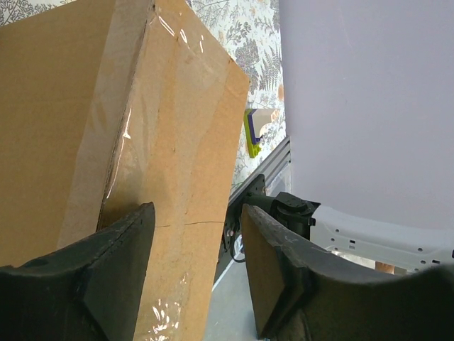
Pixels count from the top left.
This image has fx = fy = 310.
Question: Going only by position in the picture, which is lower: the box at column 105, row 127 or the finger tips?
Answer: The finger tips are lower in the picture.

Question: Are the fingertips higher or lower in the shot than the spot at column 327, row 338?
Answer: The fingertips are higher in the shot.

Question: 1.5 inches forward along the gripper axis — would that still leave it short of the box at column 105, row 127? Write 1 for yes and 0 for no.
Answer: 0

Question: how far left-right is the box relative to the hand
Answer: Probably 1.6 inches left.

